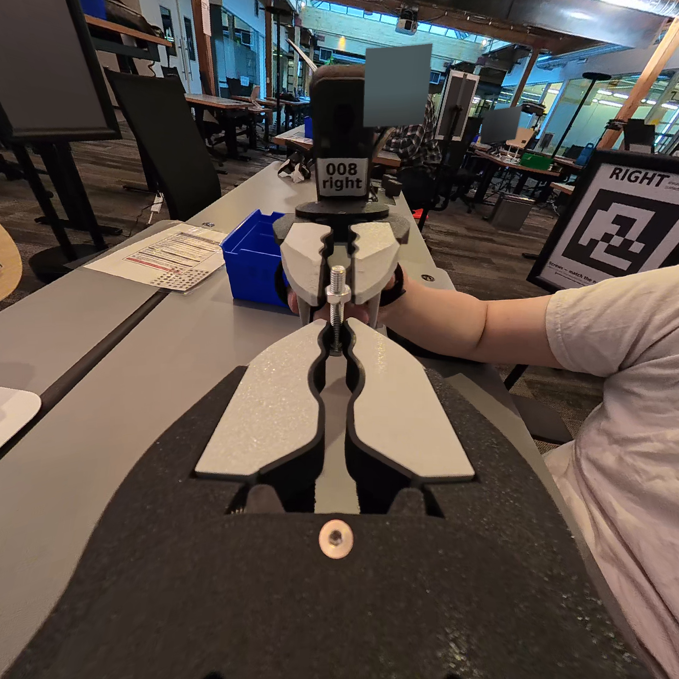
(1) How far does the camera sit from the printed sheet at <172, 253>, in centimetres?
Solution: 60.5 centimetres
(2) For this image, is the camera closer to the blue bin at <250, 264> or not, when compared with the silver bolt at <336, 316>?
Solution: nope
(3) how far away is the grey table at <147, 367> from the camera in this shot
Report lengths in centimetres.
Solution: 37.0 centimetres
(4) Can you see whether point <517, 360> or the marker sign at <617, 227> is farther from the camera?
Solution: the marker sign at <617, 227>
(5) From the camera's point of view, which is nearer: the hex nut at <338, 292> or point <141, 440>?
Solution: the hex nut at <338, 292>
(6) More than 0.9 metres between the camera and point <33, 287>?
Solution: yep
